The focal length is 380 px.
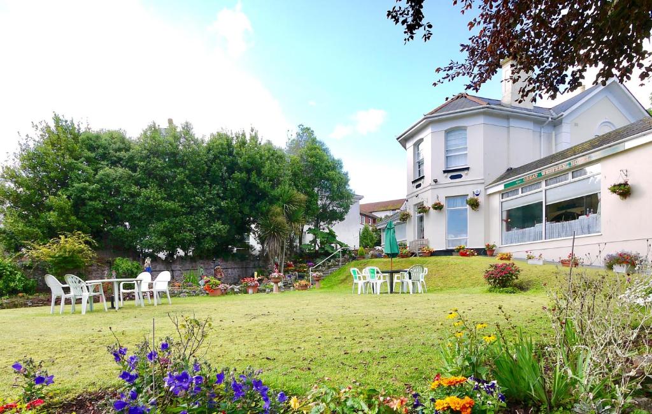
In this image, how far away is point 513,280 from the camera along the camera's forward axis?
10672mm

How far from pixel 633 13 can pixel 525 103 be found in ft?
56.1

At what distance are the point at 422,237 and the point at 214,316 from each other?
582 inches

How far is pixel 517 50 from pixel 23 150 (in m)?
18.8

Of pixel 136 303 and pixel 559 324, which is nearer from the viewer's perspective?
pixel 559 324

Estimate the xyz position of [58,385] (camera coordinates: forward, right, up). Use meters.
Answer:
(2.98, -2.10, -1.40)

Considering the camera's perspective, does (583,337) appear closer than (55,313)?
Yes

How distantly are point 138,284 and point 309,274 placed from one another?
927cm

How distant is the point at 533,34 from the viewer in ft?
16.1

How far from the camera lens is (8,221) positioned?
47.5ft

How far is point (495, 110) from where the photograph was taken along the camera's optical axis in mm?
17500

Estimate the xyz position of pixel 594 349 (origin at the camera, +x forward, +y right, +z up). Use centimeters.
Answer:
(260, 184, -97)

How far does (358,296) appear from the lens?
11000 millimetres

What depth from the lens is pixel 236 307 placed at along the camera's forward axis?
27.7 ft

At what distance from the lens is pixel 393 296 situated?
34.3 feet

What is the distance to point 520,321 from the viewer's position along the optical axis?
4.91 metres

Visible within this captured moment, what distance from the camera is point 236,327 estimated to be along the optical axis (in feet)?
17.7

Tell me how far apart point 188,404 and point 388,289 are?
11.1 metres

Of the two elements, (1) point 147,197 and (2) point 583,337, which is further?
(1) point 147,197

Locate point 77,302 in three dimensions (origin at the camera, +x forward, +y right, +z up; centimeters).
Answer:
(1231, -808, -311)

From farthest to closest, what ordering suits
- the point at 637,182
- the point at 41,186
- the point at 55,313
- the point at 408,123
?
the point at 408,123 → the point at 41,186 → the point at 637,182 → the point at 55,313

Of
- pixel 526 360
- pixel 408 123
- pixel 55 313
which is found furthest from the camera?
pixel 408 123

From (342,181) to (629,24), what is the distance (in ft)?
62.5
